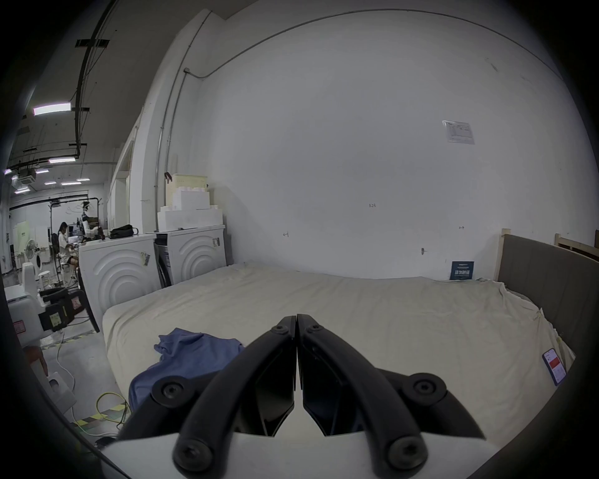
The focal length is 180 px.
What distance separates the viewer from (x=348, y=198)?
3.655ft

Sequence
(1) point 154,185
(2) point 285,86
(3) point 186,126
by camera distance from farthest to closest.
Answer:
(3) point 186,126 → (1) point 154,185 → (2) point 285,86

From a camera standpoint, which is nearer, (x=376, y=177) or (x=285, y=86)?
(x=376, y=177)

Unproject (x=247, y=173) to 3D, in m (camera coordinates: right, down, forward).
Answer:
(-0.464, -0.586, 1.461)

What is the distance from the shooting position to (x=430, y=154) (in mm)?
825

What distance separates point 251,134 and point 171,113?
1329 millimetres

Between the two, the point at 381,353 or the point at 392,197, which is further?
the point at 392,197

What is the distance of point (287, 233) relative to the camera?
1.35 meters

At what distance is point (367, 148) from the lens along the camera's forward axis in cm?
100.4

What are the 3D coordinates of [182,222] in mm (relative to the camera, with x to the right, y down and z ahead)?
(-890, -131, 1160)

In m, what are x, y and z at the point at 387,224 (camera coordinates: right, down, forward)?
(0.548, -0.100, 1.020)

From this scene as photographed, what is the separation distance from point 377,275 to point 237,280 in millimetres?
899

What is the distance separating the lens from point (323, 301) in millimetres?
777

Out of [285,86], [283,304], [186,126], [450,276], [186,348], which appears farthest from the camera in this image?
[186,126]

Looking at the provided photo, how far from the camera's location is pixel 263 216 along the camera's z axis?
1.43m

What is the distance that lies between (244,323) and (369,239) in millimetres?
873

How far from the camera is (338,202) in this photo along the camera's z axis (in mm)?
1146

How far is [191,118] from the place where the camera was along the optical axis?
1731mm

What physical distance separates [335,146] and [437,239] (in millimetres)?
906

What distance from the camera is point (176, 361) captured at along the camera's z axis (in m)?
0.35

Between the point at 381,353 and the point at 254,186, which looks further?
the point at 254,186

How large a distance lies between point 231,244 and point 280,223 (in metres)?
0.62

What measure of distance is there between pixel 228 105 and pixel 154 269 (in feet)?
5.87
